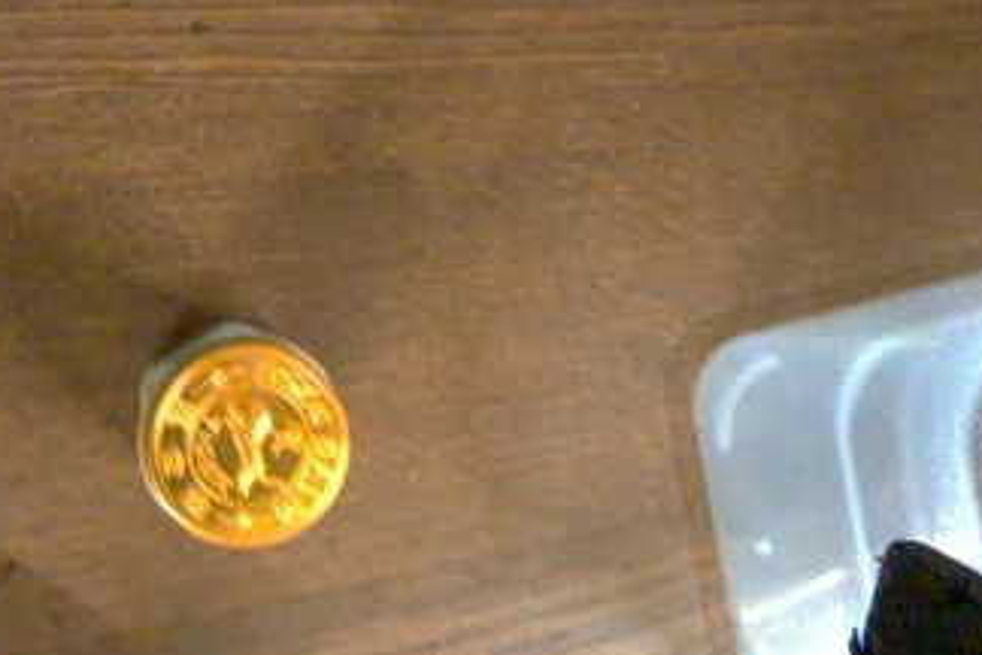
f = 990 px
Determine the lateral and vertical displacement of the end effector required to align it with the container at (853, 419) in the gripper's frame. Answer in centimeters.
right 12.9 cm, down 9.3 cm
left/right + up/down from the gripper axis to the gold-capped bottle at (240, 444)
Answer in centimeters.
left 3.0 cm, down 4.3 cm
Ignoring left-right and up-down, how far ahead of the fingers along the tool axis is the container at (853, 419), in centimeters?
16.0 cm
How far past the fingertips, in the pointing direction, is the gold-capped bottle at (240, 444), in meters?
0.082 m
